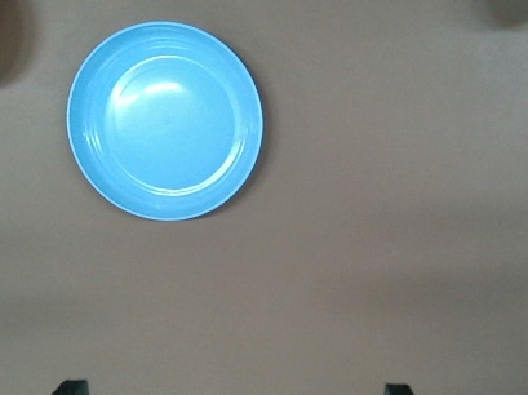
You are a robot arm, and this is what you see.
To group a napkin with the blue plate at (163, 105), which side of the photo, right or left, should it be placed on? Left
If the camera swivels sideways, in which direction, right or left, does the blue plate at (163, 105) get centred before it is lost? Left
